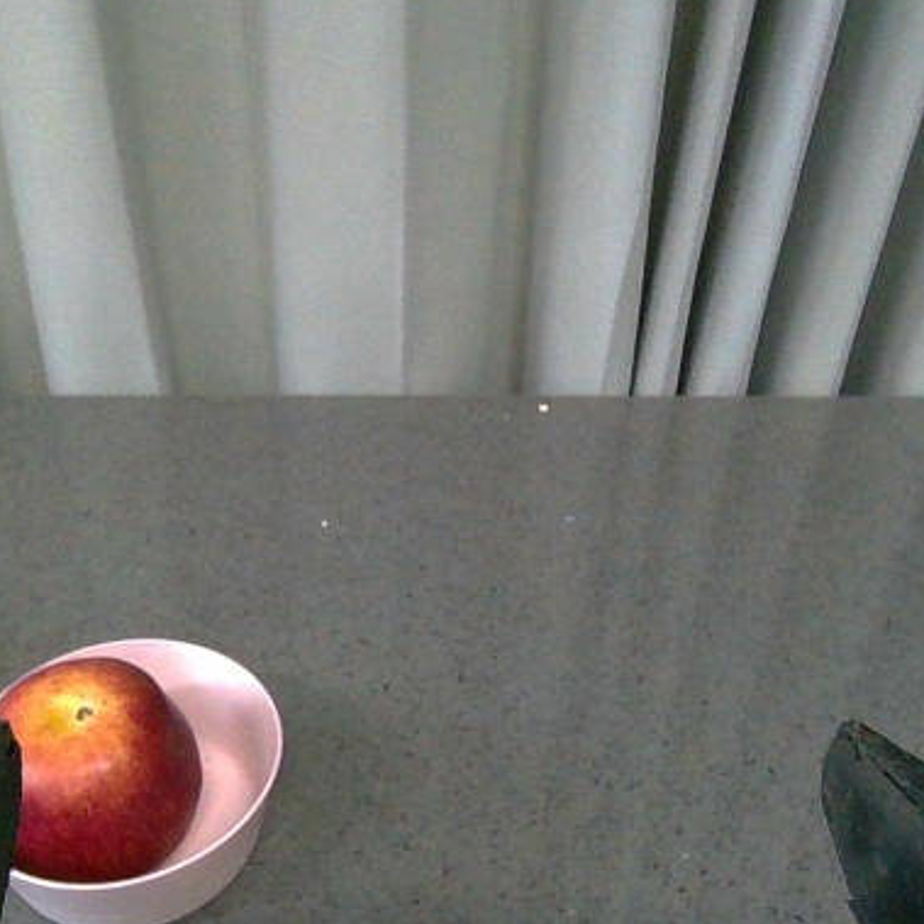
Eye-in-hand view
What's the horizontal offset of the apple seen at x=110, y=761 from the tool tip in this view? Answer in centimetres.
Estimate: 8.7 cm to the left.
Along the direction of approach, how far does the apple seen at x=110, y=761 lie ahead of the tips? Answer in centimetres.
Roughly 17.1 cm ahead of the tips.
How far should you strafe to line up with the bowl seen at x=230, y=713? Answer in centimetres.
Maybe 5.5 cm to the left.
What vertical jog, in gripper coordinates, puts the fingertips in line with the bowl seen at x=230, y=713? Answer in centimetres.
Move 19.7 cm down.
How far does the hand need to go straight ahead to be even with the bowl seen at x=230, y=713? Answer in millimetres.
Still 234 mm.
